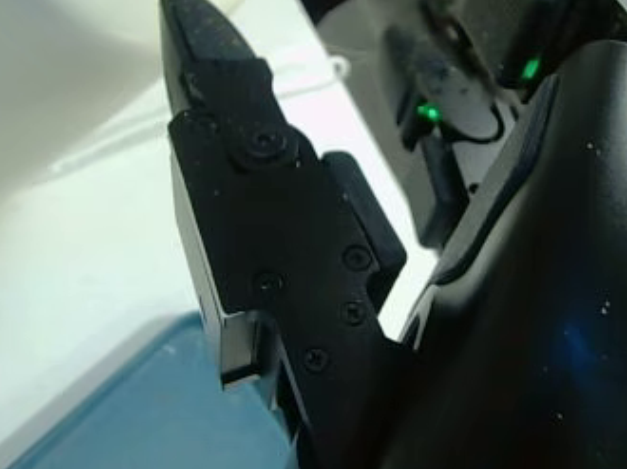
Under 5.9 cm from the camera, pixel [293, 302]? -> No
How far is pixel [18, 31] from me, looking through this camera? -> ~13.3 cm
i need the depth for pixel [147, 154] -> ~34.6 cm
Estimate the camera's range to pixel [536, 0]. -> ~8.2 cm
